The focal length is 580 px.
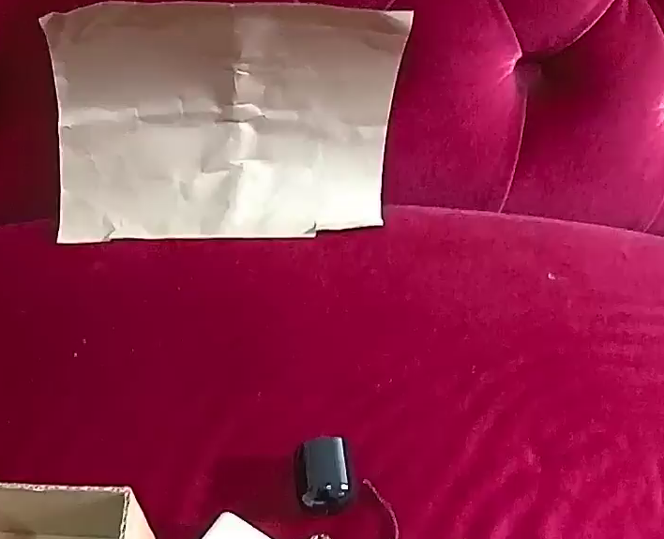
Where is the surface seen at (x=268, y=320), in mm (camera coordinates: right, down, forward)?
(-49, 39, 442)

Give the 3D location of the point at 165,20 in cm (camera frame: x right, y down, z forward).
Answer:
(-13.1, -21.3, 43.1)

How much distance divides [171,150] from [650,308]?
464mm

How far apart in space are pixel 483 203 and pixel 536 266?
10.3 centimetres

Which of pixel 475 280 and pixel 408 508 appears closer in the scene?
pixel 408 508

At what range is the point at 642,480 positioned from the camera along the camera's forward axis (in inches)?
14.00

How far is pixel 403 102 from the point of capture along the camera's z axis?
1.706 ft

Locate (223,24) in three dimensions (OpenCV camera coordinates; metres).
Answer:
(-0.085, -0.206, 0.440)

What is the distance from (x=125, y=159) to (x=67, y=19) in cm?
15.0

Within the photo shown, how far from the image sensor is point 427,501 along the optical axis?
33.8 centimetres

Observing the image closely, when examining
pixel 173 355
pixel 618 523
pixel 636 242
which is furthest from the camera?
pixel 636 242

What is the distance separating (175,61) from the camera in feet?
1.533

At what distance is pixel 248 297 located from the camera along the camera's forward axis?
1.507ft

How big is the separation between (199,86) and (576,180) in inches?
14.87

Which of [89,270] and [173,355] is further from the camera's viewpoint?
[89,270]

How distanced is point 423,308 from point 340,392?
0.107 m

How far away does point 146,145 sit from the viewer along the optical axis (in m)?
0.511

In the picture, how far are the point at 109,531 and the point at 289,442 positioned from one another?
0.429 ft

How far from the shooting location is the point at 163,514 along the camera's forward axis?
323mm

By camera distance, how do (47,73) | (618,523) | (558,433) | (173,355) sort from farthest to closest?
(47,73) > (173,355) > (558,433) > (618,523)

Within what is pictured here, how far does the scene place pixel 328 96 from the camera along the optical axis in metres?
0.508

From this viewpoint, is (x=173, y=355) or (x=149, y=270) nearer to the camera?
(x=173, y=355)

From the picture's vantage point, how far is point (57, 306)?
448 millimetres
